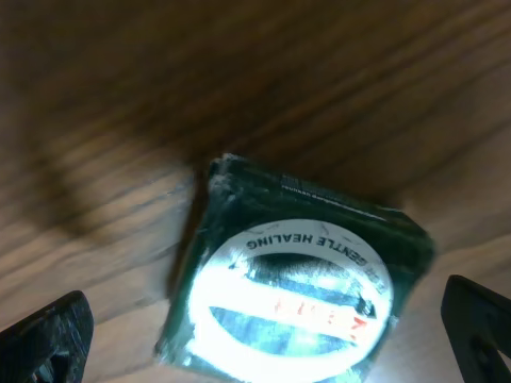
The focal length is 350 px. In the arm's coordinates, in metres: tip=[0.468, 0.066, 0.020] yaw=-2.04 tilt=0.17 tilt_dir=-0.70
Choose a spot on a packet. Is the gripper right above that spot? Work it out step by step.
Packet: pixel (309, 260)
Going straight down, the gripper lands at: (256, 311)
Gap right in the picture ≈ 0.014 m
Gap up in the picture ≈ 0.016 m
Picture right, in the arm's axes = (cos(yaw), sin(yaw)) = (cos(-2.04), sin(-2.04)) = (-0.452, -0.892)
Picture up, in the arm's axes = (-sin(yaw), cos(yaw)) = (0.892, -0.452)
Move = gap right × picture right + gap up × picture up = 0.014 × (-0.452, -0.892) + 0.016 × (0.892, -0.452) = (0.008, -0.020) m
New position = tip + move = (0.468, 0.066) + (0.008, -0.020) = (0.476, 0.046) m
Length of the move = √(0.008² + (-0.020)²) = 0.022 m
Lined up (within 0.02 m)? 0.022 ≥ 0.02, so no
